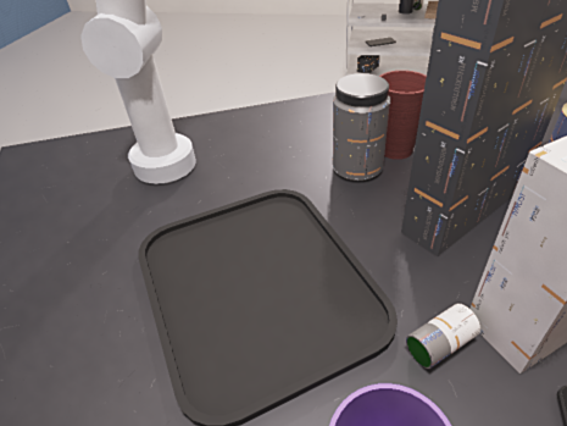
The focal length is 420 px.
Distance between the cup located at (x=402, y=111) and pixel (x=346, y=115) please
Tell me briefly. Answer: Best guess: 3.6 inches.
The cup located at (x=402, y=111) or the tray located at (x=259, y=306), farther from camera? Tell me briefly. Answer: The cup is deeper.
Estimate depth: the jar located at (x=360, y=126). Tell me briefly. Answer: 20.5 inches.
